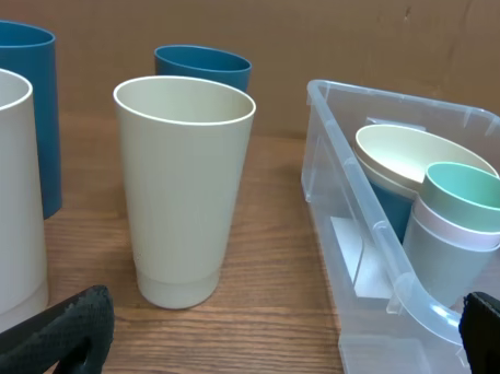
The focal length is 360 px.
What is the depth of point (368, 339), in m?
0.23
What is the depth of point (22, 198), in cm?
20.0
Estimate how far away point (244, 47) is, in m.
0.54
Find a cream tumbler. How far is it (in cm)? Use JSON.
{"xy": [205, 143], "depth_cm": 20.6}
